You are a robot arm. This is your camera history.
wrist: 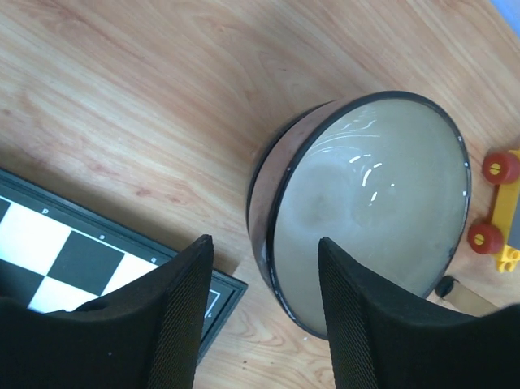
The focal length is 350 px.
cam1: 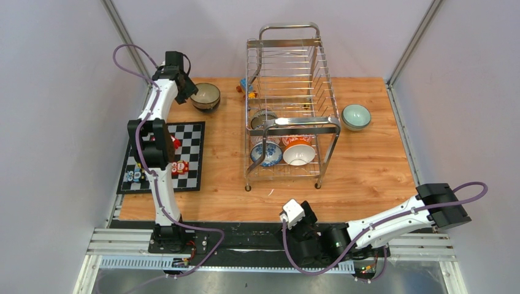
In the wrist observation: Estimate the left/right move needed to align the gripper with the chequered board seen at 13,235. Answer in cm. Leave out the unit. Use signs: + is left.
15.1
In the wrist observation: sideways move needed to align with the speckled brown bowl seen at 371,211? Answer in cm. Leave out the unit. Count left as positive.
-6.1
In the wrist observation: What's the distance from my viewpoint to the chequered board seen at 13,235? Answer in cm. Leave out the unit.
20.8
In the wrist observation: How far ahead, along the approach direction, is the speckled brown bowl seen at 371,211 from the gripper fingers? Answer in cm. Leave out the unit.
4.5
